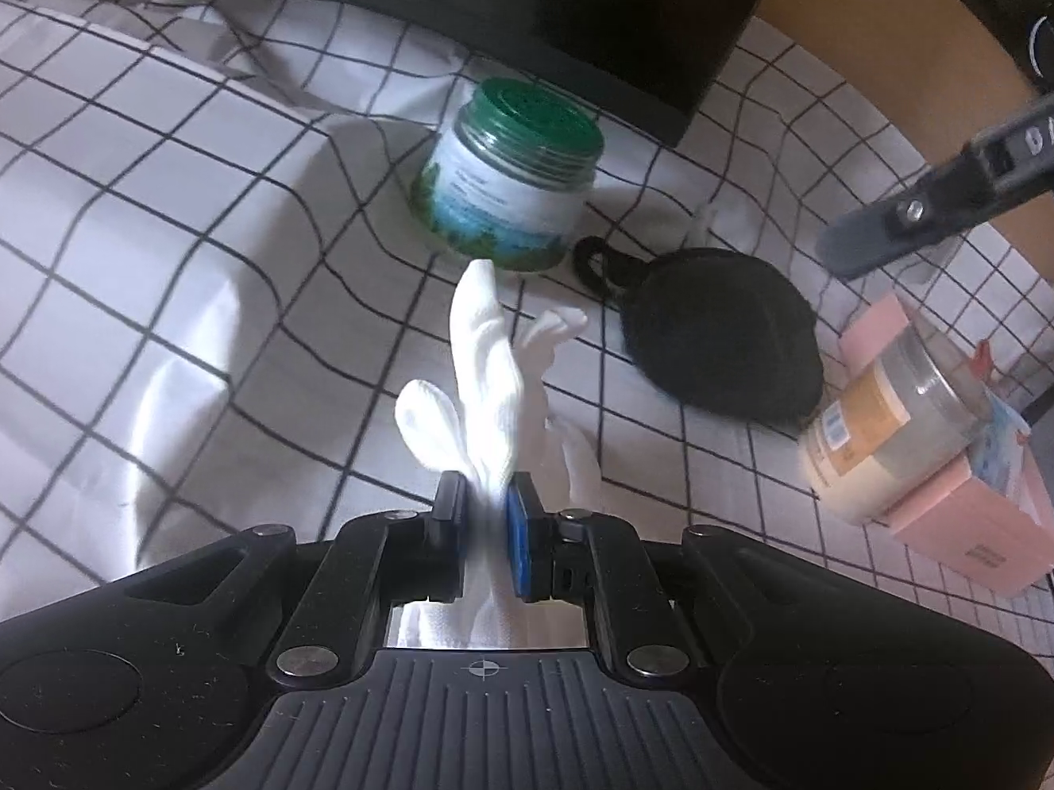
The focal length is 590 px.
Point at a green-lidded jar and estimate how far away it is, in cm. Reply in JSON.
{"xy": [503, 184], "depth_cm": 24.8}
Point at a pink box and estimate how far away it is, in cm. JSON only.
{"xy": [954, 517], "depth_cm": 26.5}
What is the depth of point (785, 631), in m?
0.061
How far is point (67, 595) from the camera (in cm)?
12.1
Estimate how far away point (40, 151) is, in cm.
17.5
